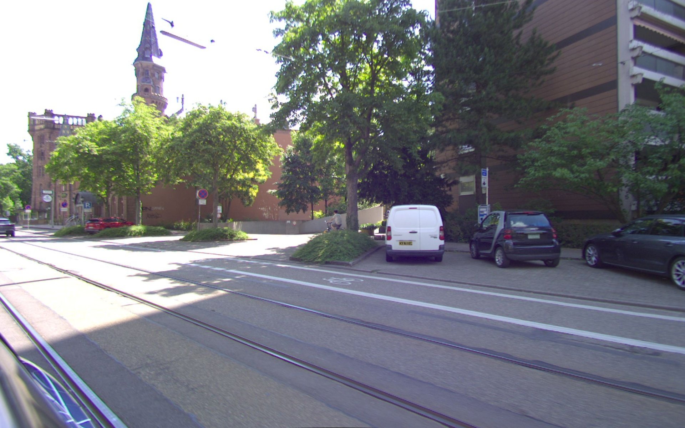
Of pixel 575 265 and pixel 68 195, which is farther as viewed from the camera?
pixel 68 195

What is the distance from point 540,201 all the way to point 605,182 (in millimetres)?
6128

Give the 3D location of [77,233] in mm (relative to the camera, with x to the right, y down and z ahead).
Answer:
(-23872, 1851, 32686)

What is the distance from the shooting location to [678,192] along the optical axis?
12.4 meters

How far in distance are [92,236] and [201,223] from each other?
36.7 feet

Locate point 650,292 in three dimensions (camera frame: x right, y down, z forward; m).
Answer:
(5.75, 1.42, 6.53)

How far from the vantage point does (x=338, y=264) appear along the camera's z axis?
10556 millimetres

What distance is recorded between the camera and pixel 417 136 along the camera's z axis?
13.3 meters

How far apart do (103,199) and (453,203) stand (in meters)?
34.0

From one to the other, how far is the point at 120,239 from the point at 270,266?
2183 cm

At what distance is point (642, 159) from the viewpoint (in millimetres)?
12538

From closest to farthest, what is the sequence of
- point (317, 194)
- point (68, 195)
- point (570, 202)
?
point (570, 202)
point (317, 194)
point (68, 195)

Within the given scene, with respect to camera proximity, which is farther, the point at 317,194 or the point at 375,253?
the point at 317,194

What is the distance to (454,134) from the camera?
49.8 ft

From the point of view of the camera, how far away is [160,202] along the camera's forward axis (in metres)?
41.1

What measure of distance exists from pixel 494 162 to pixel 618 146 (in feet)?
29.9

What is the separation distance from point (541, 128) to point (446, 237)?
31.2 feet

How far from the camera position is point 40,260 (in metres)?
13.0

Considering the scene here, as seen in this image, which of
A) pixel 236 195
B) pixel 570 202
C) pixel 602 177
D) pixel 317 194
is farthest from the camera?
pixel 236 195

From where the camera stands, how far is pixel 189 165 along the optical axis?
799 inches

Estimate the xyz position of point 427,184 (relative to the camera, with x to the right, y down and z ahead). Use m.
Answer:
(4.45, -1.33, 17.55)

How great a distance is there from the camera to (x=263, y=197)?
4553 centimetres

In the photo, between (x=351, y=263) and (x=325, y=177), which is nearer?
(x=351, y=263)
